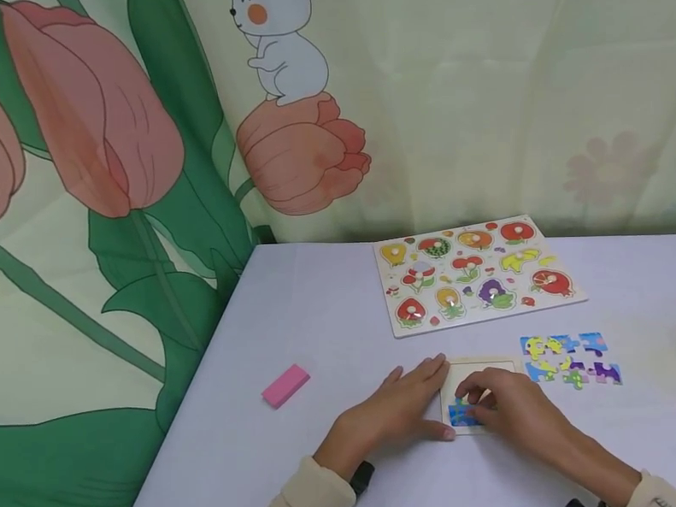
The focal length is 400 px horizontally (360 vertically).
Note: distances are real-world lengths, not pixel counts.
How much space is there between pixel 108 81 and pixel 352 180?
374mm

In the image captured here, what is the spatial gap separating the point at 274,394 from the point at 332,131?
450 mm

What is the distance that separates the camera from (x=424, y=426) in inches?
17.78

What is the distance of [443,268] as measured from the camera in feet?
2.152

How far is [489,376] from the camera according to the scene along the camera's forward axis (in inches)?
16.49

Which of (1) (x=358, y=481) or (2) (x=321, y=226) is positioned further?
(2) (x=321, y=226)

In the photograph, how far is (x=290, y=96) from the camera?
2.003 ft

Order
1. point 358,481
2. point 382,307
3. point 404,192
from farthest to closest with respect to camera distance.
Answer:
point 404,192, point 382,307, point 358,481

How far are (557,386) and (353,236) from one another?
49.6 centimetres

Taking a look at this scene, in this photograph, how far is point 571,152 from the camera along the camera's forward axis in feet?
2.001

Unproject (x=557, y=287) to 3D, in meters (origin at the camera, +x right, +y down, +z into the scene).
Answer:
(0.340, 0.059, 0.577)

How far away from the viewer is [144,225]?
1.993ft

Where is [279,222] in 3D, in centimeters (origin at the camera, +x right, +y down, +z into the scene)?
(-11.1, -6.7, 80.1)

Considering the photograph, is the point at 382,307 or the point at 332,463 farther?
the point at 382,307

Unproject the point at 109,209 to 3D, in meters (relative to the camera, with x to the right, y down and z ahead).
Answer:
(-0.276, -0.059, 0.536)

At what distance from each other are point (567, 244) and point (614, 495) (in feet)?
1.440

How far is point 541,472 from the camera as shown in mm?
398

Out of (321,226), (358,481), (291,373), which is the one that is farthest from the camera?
(321,226)

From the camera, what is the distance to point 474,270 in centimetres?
63.8

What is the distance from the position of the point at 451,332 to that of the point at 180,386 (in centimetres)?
38.8

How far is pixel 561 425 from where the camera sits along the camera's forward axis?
35.2 centimetres

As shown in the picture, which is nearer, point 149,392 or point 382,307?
point 149,392

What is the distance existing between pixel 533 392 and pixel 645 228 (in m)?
0.528
